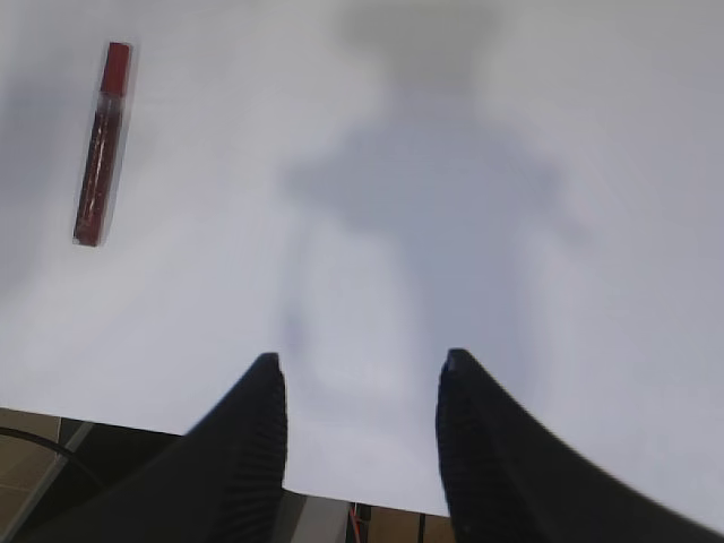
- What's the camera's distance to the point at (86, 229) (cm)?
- Its depth is about 34.9 cm.
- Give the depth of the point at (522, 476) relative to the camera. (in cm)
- Roughly 7.3 cm from the viewpoint.
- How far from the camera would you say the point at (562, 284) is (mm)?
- Looks like 348 mm.
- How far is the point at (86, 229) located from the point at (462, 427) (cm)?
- approx 31.9 cm
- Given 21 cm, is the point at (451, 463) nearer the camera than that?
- Yes
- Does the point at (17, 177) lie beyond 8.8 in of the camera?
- Yes
